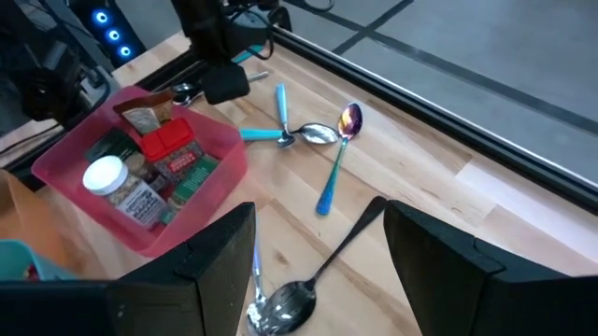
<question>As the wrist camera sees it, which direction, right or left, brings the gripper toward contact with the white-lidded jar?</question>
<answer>left</answer>
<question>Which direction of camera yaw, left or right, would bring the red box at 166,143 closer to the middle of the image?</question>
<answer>left</answer>
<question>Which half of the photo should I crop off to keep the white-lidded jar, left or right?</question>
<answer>right</answer>
